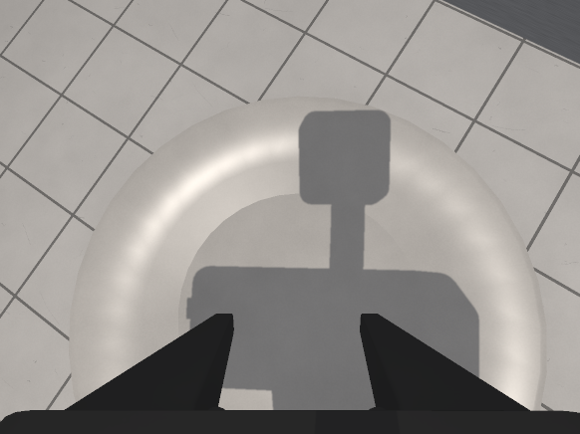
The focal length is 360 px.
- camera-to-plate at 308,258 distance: 20.0 centimeters
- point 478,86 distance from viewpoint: 20.9 centimeters
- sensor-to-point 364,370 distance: 18.8 centimeters
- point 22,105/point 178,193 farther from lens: Point 22,105
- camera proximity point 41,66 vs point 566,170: Point 566,170
